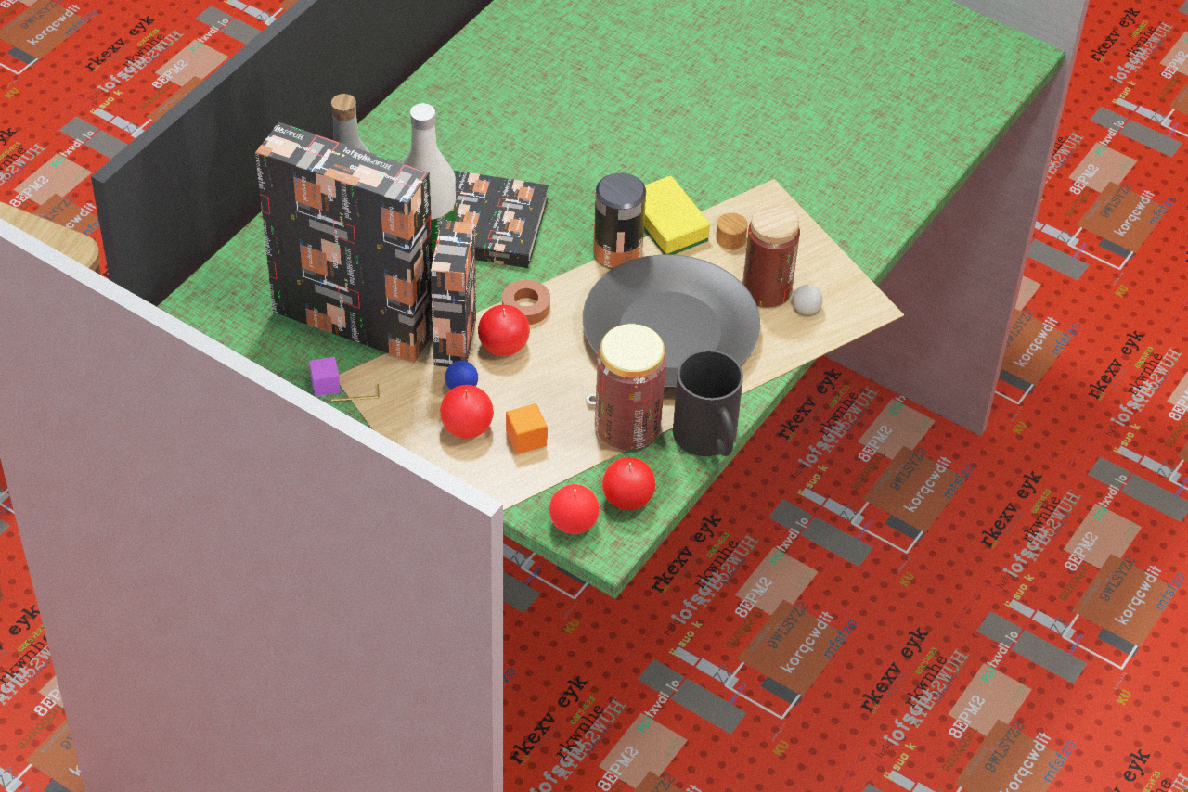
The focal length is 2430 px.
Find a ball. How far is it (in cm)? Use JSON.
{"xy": [460, 375], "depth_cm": 304.5}
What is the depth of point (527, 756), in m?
3.761
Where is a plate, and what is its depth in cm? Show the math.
Pixel: (675, 307)
Endpoints: (597, 282), (749, 352)
Apparent size = sqrt((749 - 597)**2 + (352 - 282)**2) = 167 px
Real size ~ 22.6 cm
Depth = focal length * real size / apparent size = 2430 * 22.6 / 167 = 328.9 cm
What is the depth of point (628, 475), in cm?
292.8
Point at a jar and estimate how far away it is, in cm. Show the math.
Pixel: (629, 387)
Endpoints: (596, 384), (662, 389)
Apparent size = sqrt((662 - 596)**2 + (389 - 384)**2) = 66 px
Real size ~ 8.1 cm
Depth = focal length * real size / apparent size = 2430 * 8.1 / 66 = 298.2 cm
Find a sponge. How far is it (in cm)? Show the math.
Pixel: (673, 218)
Endpoints: (649, 235), (691, 201)
Apparent size = sqrt((691 - 649)**2 + (235 - 201)**2) = 54 px
Real size ~ 7.6 cm
Depth = focal length * real size / apparent size = 2430 * 7.6 / 54 = 342.0 cm
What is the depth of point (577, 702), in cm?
382.7
